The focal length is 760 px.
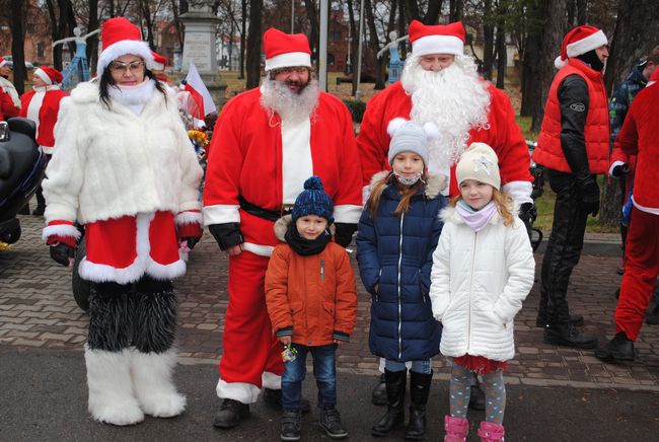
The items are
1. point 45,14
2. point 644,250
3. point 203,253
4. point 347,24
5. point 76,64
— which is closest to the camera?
point 644,250

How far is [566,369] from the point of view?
16.3 ft

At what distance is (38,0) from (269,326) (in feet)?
131

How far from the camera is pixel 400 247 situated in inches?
149

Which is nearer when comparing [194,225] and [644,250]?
[194,225]

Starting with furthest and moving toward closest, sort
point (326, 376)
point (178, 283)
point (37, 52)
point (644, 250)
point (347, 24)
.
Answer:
point (37, 52) → point (347, 24) → point (178, 283) → point (644, 250) → point (326, 376)

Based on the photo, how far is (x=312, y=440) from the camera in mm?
3947

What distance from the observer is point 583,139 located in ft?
16.8

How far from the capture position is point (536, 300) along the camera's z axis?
6684 mm

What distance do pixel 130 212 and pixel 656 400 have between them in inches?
126

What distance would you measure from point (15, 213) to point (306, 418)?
189 inches

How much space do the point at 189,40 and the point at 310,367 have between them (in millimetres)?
19917

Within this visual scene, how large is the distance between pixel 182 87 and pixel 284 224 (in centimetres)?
594

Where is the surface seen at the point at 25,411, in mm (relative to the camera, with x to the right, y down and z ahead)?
(-1702, 1065, 4246)

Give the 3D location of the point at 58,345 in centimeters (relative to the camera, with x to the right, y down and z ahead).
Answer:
(-194, 89, 541)

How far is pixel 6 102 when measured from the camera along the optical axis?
10.7m

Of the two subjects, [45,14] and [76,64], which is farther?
[45,14]

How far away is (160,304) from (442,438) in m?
1.70

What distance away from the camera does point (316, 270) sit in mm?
3822

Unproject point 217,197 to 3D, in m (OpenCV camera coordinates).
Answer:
(-0.59, -0.13, 4.00)

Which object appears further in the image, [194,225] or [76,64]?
[76,64]

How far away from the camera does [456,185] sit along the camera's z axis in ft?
13.8

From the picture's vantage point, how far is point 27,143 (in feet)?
25.6
